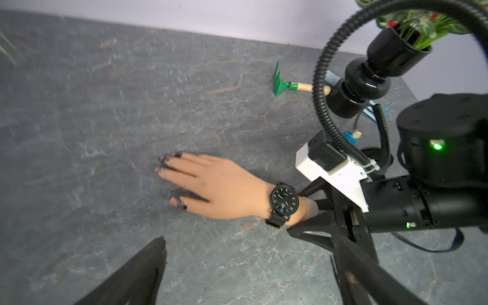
Prompt: Which direction, right or left, do you sweep the rake near (x=279, y=82) to get it closer to the gripper, as the camera sees it?
Response: left

Prompt: Knock the rake near (x=279, y=82) into the vase near (x=366, y=79): which way does the vase near (x=366, y=79) go on camera, right or left?
Response: right

